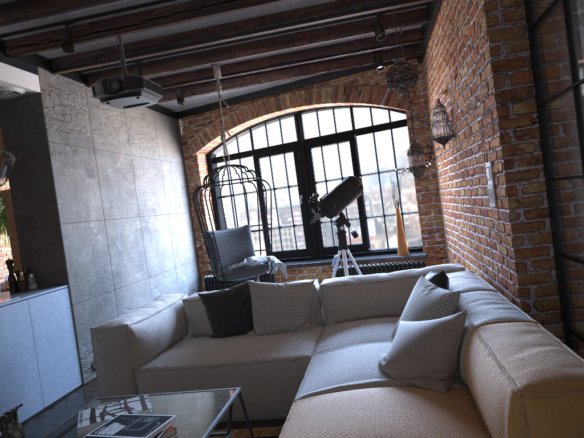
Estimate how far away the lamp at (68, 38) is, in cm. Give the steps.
Opposite edges: (65, 25), (69, 53)
True size ≈ 20.4 cm
Size in pixels = √((69 − 65)² + (53 − 25)²) = 28 px
Focal length ≈ 510 px
Distance from the camera = focal length × true size ÷ size in pixels = 510 × 20.4 ÷ 28 = 371.6 cm
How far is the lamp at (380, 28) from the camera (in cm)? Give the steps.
Opposite edges: (377, 16), (385, 38)
True size ≈ 19.7 cm
Size in pixels = √((385 − 377)² + (38 − 16)²) = 23 px
Distance from the camera = focal length × true size ÷ size in pixels = 510 × 19.7 ÷ 23 = 436.8 cm
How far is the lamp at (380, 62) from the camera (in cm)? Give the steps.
Opposite edges: (377, 51), (383, 70)
True size ≈ 20.5 cm
Size in pixels = √((383 − 377)² + (70 − 51)²) = 20 px
Distance from the camera = focal length × true size ÷ size in pixels = 510 × 20.5 ÷ 20 = 522.8 cm
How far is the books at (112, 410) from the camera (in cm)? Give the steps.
Opposite edges: (77, 425), (150, 401)
True size ≈ 34.0 cm
Size in pixels = √((150 − 77)² + (425 − 401)²) = 77 px
Distance from the camera = focal length × true size ÷ size in pixels = 510 × 34.0 ÷ 77 = 225.2 cm
